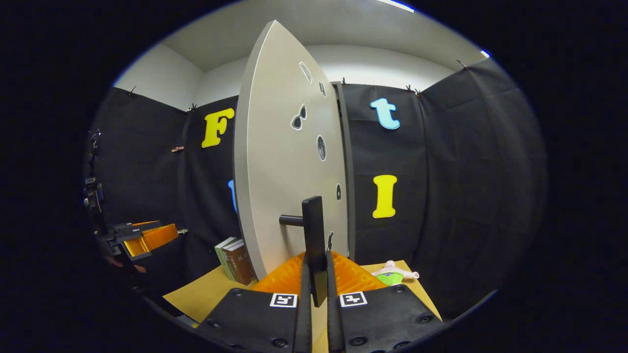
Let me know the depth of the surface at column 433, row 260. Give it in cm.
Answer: 66.3
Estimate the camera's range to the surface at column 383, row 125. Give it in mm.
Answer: 819
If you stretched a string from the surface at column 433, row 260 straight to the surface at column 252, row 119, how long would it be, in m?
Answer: 1.164
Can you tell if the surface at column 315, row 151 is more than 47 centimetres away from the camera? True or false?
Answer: false
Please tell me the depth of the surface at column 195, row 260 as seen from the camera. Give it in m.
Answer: 0.789
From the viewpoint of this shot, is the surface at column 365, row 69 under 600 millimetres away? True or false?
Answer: false
